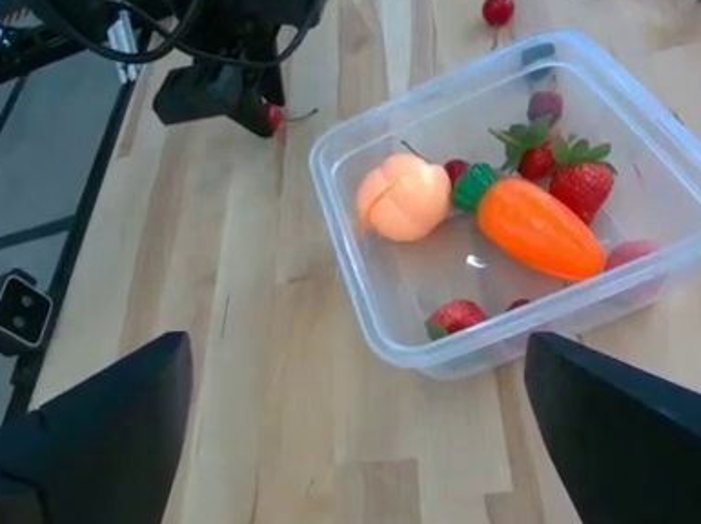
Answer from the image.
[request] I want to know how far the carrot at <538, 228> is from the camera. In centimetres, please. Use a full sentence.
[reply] The carrot at <538, 228> sits 29.9 cm from the camera.
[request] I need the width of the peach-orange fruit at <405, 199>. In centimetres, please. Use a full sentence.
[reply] Edge to edge, the peach-orange fruit at <405, 199> spans 5.4 cm.
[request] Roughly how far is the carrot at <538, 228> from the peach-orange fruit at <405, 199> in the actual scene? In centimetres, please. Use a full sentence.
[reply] The carrot at <538, 228> and the peach-orange fruit at <405, 199> sit about 7.4 cm from each other.
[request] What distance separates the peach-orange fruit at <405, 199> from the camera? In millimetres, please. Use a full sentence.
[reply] The peach-orange fruit at <405, 199> sits 336 mm from the camera.
